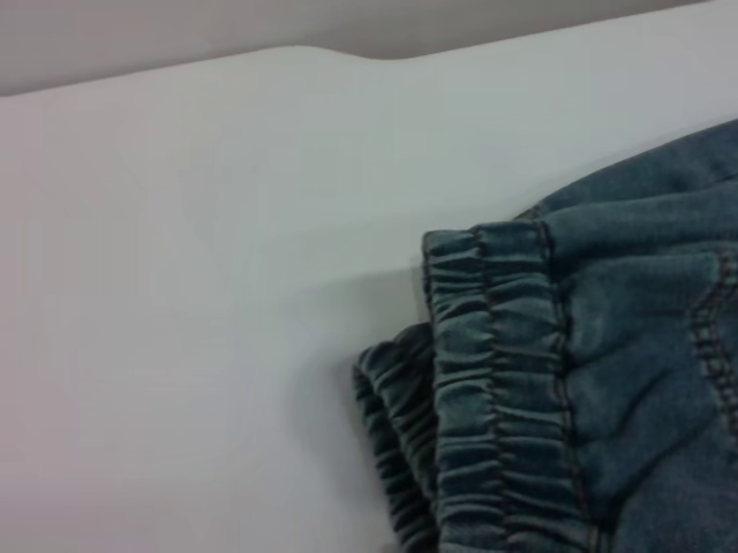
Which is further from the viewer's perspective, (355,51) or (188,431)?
(355,51)

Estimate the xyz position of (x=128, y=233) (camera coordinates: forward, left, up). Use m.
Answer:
(0.285, 0.094, 0.019)

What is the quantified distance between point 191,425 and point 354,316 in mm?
68

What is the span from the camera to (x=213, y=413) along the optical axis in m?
0.242

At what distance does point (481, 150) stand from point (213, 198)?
114 millimetres

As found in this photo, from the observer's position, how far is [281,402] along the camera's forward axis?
0.243 metres

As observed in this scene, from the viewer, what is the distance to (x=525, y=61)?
0.327m

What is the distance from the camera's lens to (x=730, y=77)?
1.034ft

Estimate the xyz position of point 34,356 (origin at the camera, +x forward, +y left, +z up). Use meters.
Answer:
(0.259, 0.119, -0.028)

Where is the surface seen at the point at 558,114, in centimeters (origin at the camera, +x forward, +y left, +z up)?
(30.8, -8.6, 7.2)

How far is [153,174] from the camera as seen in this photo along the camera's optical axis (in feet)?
0.987

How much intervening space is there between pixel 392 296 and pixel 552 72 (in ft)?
0.460

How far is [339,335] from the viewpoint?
254mm

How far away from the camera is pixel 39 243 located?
11.24 inches

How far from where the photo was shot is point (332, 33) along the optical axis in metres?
0.351

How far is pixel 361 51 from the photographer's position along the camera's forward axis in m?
0.363

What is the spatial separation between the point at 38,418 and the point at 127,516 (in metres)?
0.051

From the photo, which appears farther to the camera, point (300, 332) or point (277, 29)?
point (277, 29)

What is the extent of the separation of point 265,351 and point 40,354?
0.083 meters

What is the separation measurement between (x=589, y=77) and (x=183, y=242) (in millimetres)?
194

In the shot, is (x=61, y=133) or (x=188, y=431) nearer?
(x=188, y=431)
